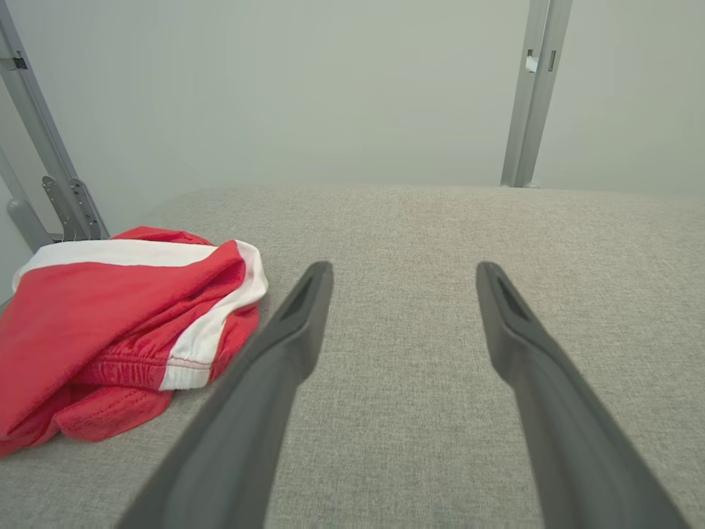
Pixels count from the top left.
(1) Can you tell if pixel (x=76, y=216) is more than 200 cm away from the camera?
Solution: No
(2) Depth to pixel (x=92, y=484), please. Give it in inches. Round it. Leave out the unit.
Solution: 7
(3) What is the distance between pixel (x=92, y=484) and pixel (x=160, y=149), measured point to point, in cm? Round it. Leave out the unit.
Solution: 79
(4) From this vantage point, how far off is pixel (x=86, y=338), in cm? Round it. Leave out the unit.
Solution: 20
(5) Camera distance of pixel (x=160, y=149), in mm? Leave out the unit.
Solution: 822
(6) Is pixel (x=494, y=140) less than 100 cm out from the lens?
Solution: Yes
